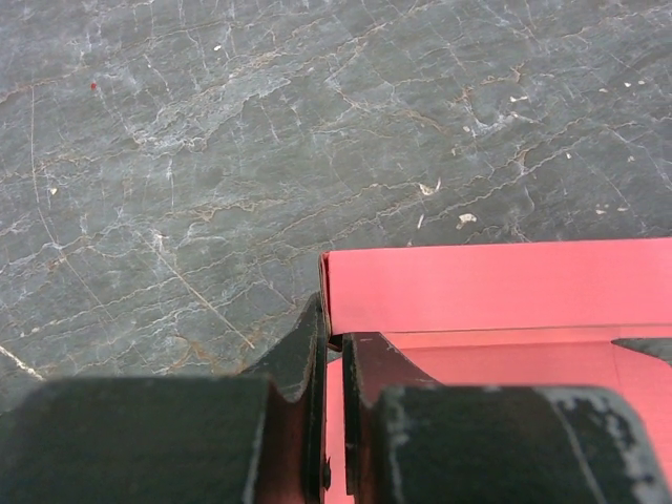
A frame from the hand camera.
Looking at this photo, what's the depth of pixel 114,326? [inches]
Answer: Roughly 8.1 in
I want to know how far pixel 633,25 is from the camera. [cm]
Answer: Roughly 22.9 cm
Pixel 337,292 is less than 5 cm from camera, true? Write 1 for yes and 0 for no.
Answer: 0
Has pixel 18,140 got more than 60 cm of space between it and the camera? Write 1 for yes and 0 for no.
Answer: 0
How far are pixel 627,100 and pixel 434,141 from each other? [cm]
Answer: Roughly 10.4 cm
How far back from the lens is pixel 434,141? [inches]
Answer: Roughly 8.6 in
